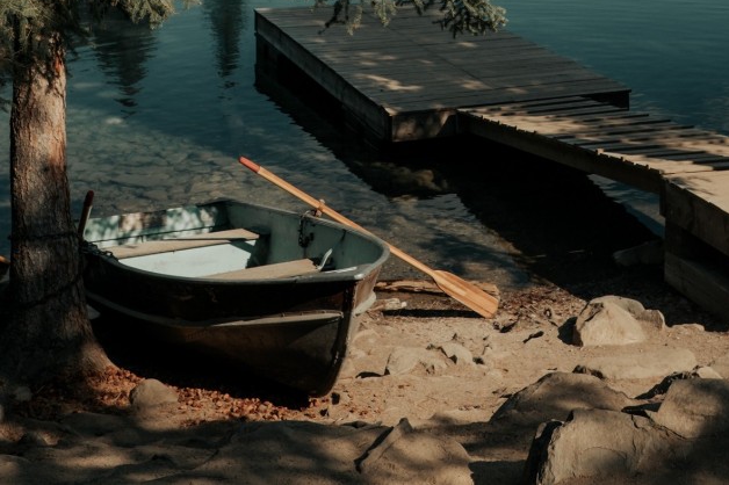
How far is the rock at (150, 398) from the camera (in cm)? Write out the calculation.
Edges: (129, 397), (178, 397)
True size ~ 40.3 cm
Apparent size = 178 - 129 = 49 px
Focal length ~ 1160 px
Depth = focal length * true size / apparent size = 1160 * 40.3 / 49 = 954.0 cm
